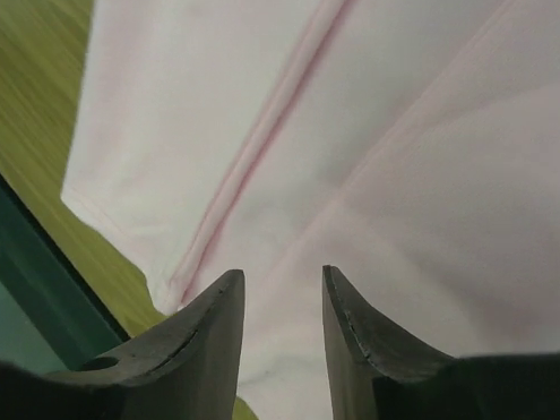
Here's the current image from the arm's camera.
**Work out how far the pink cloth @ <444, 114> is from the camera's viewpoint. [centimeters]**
14.8 centimeters

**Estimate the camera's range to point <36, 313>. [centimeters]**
45.2 centimeters

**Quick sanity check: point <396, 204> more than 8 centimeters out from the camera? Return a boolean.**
true

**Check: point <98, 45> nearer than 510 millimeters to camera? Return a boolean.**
true

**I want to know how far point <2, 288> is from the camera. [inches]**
18.9 inches

